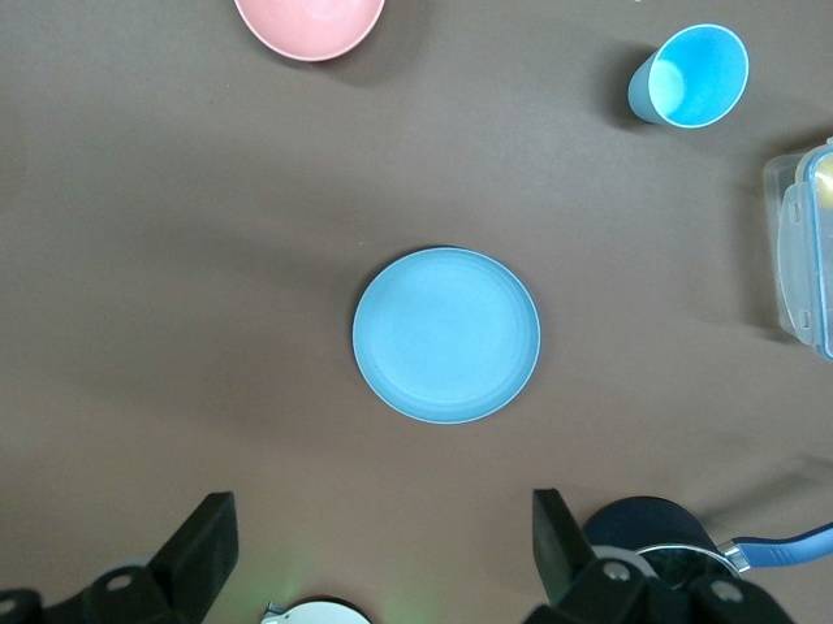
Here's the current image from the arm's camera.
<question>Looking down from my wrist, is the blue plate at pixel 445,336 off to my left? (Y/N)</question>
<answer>N.</answer>
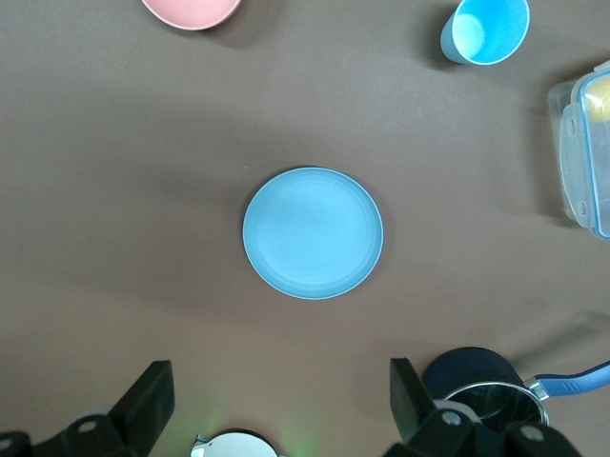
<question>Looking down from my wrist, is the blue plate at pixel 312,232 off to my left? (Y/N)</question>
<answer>N.</answer>
